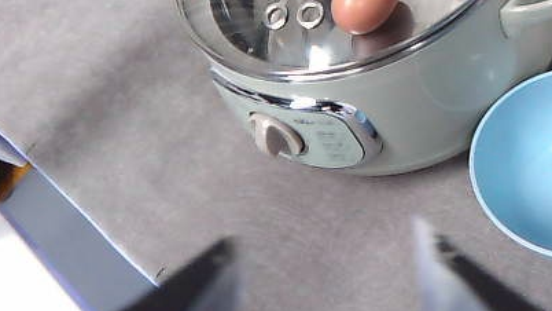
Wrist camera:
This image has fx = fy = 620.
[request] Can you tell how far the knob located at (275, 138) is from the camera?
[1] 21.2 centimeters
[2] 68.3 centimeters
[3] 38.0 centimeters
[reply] 3
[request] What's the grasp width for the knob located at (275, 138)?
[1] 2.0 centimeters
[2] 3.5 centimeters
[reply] 2
